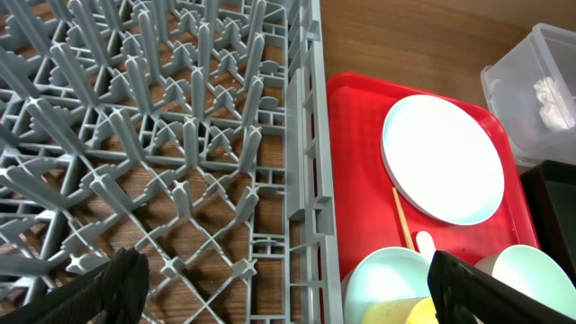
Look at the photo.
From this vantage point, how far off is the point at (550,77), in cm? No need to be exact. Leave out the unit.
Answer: 39
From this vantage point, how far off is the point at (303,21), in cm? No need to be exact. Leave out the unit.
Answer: 33
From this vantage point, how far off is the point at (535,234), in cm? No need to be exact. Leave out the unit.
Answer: 38
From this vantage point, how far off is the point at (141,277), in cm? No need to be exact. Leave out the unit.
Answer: 9
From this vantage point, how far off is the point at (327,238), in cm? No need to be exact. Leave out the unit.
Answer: 21
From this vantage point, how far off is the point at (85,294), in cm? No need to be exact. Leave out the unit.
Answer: 7
